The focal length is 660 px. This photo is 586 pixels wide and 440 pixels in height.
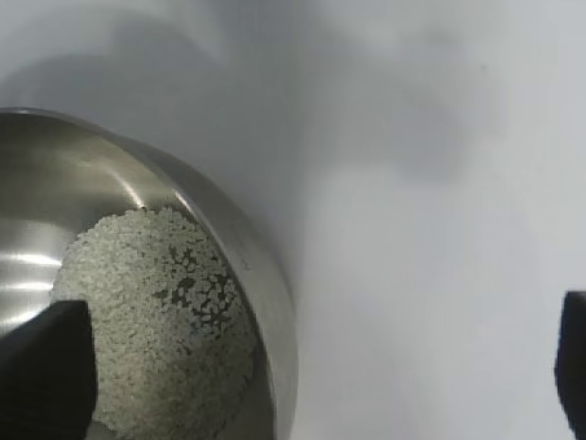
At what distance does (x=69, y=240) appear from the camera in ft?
1.039

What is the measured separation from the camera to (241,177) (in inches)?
11.83

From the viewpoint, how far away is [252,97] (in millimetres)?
295

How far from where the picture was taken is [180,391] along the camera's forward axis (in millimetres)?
307

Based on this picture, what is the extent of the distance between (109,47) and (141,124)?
4.1 cm

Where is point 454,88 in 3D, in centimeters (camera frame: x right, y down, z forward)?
(6.6, -5.3, 26.5)

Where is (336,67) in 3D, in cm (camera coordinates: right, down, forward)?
(1.9, -6.5, 28.1)

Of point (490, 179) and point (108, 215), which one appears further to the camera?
point (108, 215)

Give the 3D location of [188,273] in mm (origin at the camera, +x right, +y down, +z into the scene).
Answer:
(-47, 24, 304)

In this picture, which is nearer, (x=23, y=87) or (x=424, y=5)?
(x=424, y=5)

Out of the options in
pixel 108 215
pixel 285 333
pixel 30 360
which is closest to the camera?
pixel 30 360

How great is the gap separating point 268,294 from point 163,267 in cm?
7.7

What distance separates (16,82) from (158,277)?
0.128 meters

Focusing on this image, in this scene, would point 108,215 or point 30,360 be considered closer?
point 30,360

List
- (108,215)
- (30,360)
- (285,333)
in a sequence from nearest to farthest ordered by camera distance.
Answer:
(30,360) < (285,333) < (108,215)

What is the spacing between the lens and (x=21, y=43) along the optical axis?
1.102 ft

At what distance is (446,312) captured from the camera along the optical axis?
274 millimetres

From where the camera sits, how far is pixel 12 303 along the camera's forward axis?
31.0 centimetres

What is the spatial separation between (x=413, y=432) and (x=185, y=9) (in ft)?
0.695

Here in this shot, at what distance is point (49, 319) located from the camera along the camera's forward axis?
110 millimetres

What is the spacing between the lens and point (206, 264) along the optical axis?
0.981 feet

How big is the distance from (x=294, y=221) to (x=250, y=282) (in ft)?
0.241

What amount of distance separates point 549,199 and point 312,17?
12.4 cm
